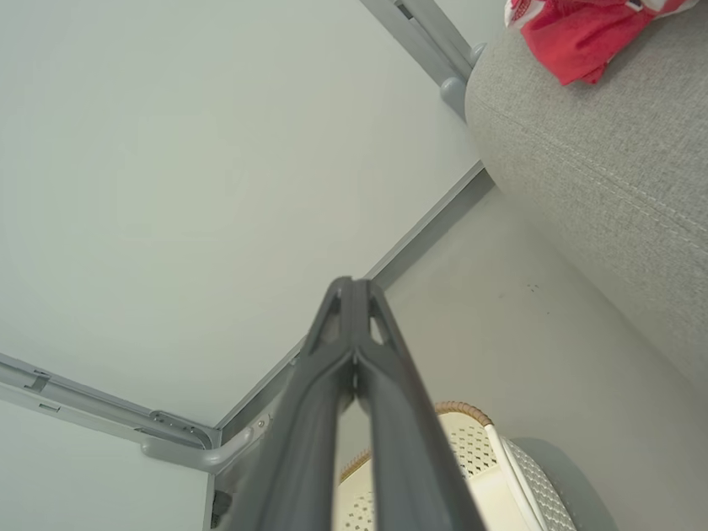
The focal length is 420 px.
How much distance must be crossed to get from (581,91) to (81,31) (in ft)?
2.129

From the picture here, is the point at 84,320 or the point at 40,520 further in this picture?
the point at 84,320

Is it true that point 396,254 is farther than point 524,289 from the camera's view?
Yes

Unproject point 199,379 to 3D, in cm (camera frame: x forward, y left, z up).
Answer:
(94.8, 35.8, -26.6)

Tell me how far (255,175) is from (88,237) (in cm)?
32.4

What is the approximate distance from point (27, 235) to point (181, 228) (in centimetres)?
26.6

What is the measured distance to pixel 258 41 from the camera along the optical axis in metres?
0.607

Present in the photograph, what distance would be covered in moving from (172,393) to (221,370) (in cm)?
13.4

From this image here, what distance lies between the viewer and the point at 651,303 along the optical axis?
0.241 meters

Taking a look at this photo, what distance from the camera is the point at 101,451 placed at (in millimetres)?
795

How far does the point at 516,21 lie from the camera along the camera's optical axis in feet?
0.846

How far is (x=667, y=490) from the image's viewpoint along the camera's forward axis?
0.404 metres

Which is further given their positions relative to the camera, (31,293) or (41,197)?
(31,293)

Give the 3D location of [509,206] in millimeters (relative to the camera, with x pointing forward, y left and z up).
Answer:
(765, -286, 107)

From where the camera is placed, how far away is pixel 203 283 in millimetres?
814

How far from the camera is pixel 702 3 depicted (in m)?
0.211

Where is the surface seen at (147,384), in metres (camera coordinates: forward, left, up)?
(0.928, 0.472, -0.274)

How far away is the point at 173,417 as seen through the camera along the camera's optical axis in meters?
0.993

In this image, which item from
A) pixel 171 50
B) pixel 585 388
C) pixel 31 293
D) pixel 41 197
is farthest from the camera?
pixel 31 293

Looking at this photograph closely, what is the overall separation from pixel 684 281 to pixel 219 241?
704 mm

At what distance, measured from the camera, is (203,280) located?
0.809 m

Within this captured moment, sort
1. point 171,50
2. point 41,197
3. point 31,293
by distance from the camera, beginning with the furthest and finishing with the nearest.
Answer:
point 31,293 > point 41,197 > point 171,50

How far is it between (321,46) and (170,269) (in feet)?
1.598
